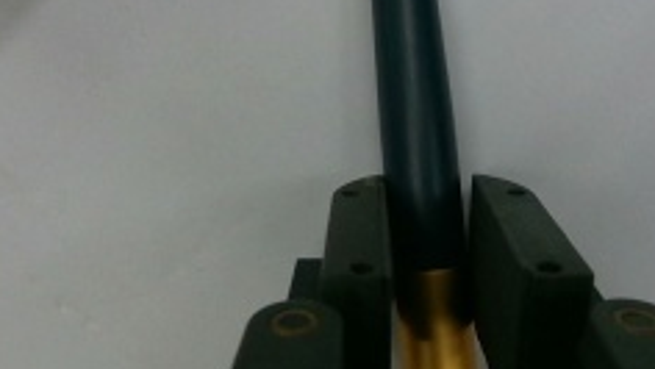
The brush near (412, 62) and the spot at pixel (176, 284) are 2.4 inches apart.
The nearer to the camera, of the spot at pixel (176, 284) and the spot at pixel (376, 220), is the spot at pixel (376, 220).
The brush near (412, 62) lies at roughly 3.4 inches from the camera.
